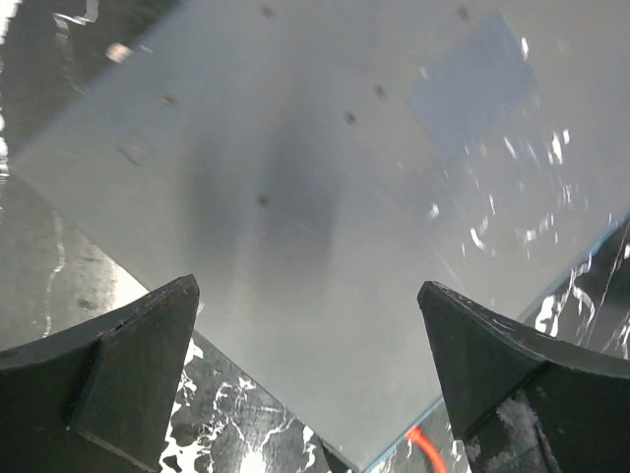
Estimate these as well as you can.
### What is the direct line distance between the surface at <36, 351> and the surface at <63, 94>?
20.2 cm

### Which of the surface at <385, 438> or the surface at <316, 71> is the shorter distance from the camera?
the surface at <316, 71>

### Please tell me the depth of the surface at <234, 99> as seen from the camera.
20.4 cm

